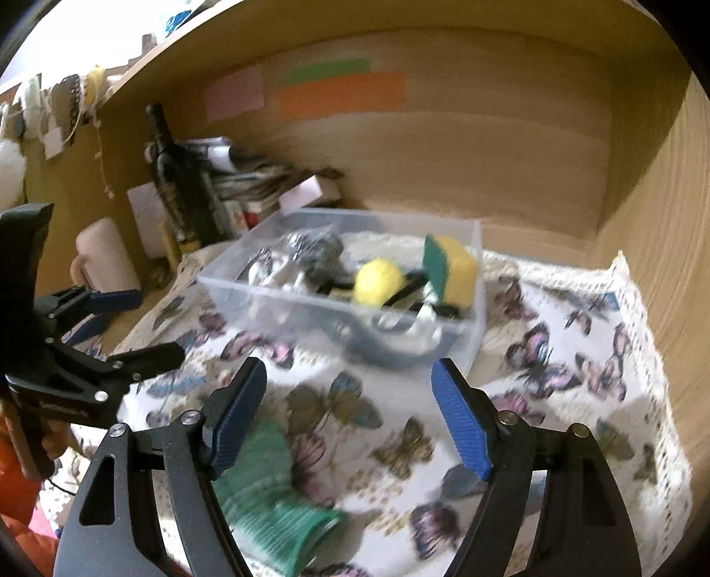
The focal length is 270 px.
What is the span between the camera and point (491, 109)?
10.60 inches

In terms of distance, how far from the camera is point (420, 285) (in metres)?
0.241

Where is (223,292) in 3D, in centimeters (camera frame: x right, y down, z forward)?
(-11.9, -0.2, 24.4)

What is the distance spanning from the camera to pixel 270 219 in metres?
0.334

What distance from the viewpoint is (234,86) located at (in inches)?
14.15

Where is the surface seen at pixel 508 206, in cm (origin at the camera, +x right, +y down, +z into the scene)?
(23.8, -13.1, 34.2)

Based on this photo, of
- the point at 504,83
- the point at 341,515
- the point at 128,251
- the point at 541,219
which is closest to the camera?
the point at 341,515

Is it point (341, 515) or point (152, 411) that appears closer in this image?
point (341, 515)

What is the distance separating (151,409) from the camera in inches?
7.66

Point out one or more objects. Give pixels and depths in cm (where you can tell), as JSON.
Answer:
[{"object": "yellow-green sponge", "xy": [450, 266], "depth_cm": 19.3}, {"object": "butterfly-print cloth", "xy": [554, 337], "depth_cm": 20.9}, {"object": "clear plastic box", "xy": [477, 249]}, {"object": "yellow ball", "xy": [377, 278], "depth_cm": 24.6}]

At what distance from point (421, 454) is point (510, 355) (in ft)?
0.404

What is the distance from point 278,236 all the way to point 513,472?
0.357 meters

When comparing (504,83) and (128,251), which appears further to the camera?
(128,251)

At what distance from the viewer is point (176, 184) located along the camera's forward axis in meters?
0.309

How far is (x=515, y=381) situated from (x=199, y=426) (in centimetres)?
23.2

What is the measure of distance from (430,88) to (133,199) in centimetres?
51.6

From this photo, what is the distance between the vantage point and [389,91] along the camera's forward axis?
0.306m

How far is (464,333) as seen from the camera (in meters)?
0.162
